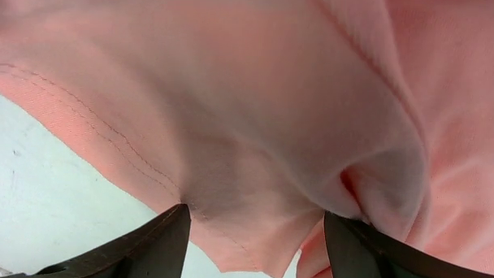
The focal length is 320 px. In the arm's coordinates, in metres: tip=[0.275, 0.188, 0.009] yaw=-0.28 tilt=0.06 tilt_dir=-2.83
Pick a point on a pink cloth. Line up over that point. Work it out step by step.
Pink cloth: pixel (261, 99)
Spot straight below the gripper: (255, 210)
Error right in the image ≈ 0.004 m
Error up in the image ≈ 0.070 m
Image right, in the arm's axes = (cos(yaw), sin(yaw)) = (cos(-0.28), sin(-0.28)) = (0.961, -0.276)
Image up, in the arm's axes = (-sin(yaw), cos(yaw)) = (0.276, 0.961)
Move = error right * image right + error up * image up = 0.004 * (0.961, -0.276) + 0.070 * (0.276, 0.961) = (0.023, 0.066) m
Goal = tip + move = (0.275, 0.188) + (0.023, 0.066) = (0.298, 0.254) m
Length of the move = sqrt(0.023^2 + 0.066^2) = 0.070 m
Lined up before the move (within 0.02 m)? 0.070 >= 0.02, so no
